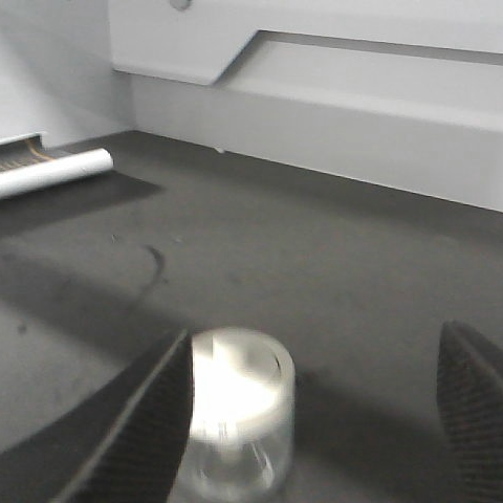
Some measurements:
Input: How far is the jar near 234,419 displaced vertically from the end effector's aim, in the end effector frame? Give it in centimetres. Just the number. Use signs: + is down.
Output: 14
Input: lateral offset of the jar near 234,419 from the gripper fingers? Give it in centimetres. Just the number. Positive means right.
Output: -4
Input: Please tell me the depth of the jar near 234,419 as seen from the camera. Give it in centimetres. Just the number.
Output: 30
